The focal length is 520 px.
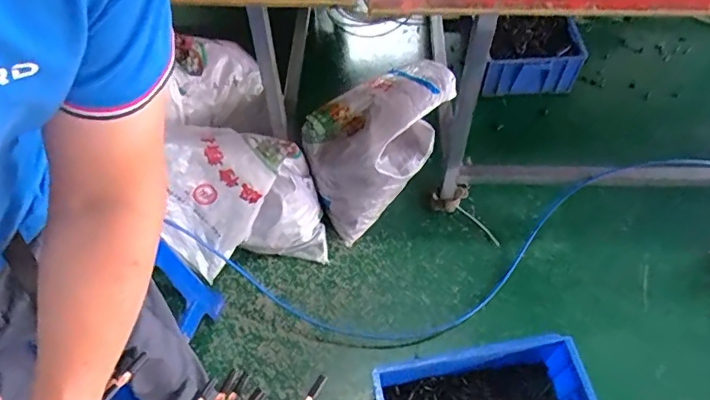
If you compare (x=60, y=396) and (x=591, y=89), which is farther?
(x=591, y=89)

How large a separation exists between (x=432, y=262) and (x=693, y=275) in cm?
74.9

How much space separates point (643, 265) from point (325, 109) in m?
1.027

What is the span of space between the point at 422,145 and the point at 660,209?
2.358ft

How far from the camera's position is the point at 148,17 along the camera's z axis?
31.3 centimetres

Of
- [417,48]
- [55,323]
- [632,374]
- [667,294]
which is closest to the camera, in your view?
[55,323]

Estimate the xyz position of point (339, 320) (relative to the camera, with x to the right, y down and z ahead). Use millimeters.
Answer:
(-41, 329, 1416)

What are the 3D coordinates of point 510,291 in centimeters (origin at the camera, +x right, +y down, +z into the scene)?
(45.9, 27.1, 153.4)

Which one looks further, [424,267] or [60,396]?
[424,267]

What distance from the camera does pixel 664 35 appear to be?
2.034 metres

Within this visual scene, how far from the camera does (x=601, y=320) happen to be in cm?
144.4

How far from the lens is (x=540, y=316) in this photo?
146.8 cm

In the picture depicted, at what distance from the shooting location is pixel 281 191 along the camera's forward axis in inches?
55.04

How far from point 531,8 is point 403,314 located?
860 millimetres

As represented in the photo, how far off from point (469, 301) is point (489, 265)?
142mm

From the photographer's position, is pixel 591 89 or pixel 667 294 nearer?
pixel 667 294

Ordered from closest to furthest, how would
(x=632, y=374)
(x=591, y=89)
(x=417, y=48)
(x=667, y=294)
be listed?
(x=632, y=374)
(x=667, y=294)
(x=591, y=89)
(x=417, y=48)

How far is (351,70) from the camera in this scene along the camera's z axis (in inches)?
84.02

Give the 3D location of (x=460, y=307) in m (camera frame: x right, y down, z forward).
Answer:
(0.292, 0.297, 1.439)

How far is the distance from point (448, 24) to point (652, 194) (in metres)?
0.926

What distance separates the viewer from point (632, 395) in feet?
4.318

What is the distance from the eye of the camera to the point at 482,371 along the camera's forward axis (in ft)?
4.198

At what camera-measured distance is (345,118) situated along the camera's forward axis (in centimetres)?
149.9
